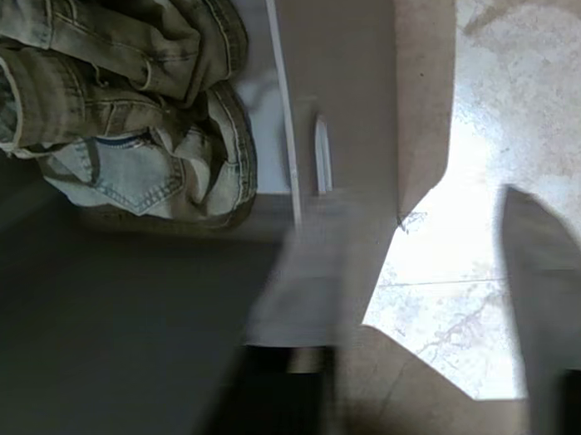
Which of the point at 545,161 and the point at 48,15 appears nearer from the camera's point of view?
the point at 48,15

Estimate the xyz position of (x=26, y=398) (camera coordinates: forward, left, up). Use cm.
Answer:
(34.7, 15.5, -10.8)

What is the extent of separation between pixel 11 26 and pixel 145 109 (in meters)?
0.097

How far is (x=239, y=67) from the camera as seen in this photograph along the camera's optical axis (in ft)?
1.585

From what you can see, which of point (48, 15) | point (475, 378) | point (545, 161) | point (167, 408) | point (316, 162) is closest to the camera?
point (316, 162)

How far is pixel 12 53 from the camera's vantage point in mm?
382

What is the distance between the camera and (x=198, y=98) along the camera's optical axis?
19.00 inches

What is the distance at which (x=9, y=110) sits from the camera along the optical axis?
40.0 cm

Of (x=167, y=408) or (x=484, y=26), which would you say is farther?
(x=484, y=26)

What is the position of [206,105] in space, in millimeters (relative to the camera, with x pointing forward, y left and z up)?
(486, 69, 97)

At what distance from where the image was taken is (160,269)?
50.0 centimetres

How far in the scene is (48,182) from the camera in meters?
0.573

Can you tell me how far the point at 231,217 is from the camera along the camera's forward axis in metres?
0.528

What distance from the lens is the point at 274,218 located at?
0.532 metres

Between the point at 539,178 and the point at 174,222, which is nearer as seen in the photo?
the point at 539,178

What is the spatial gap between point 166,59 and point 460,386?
16.30 inches

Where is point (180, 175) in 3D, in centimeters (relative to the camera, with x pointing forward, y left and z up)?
(50.5, 9.5, 3.7)

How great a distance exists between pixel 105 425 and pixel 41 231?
11.49 inches

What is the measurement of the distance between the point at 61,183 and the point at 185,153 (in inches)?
6.13

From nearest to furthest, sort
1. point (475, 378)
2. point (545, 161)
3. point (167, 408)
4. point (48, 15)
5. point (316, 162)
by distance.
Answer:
point (316, 162) → point (167, 408) → point (48, 15) → point (545, 161) → point (475, 378)

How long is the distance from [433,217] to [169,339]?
253 mm

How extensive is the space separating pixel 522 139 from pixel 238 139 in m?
0.250

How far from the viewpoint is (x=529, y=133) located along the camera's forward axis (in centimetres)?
43.1
